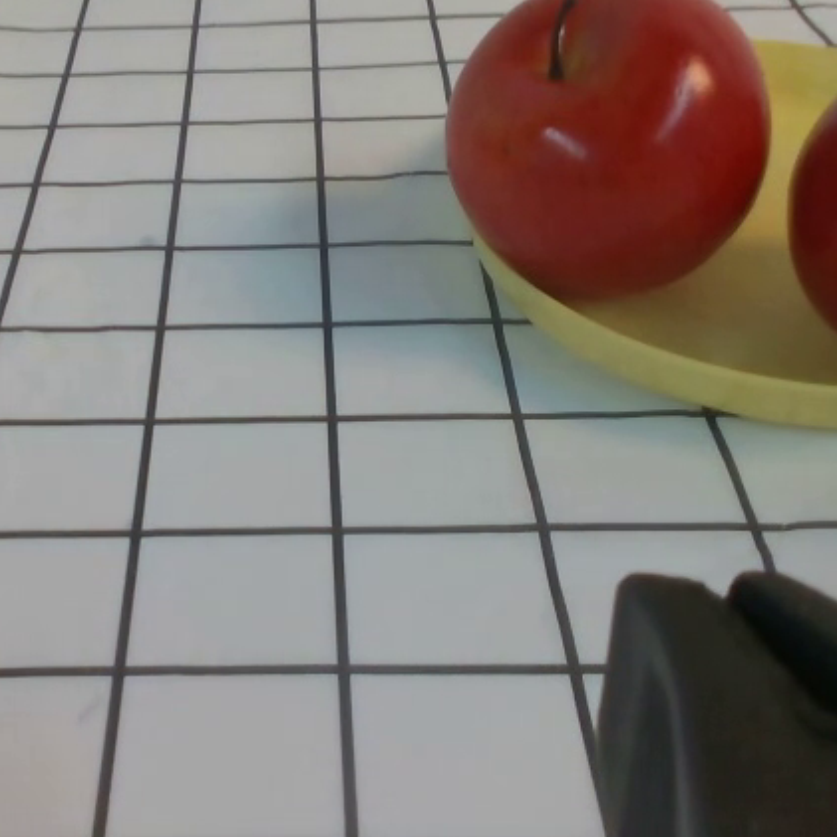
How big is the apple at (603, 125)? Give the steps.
Physical size ≈ 8.1 cm
Opposite edges: (499, 21), (721, 243)
Apparent size = sqrt((721 - 499)^2 + (243 - 21)^2) = 314 px
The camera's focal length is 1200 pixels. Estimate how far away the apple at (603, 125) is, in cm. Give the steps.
Distance = focal length * physical size / apparent size = 1200 * 8.1 / 314 = 31.0 cm
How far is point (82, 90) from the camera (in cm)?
46.1
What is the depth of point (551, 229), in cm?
30.7
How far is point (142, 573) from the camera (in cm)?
28.2
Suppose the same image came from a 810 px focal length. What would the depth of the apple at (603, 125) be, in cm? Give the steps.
Distance = focal length * physical size / apparent size = 810 * 8.1 / 314 = 20.9 cm
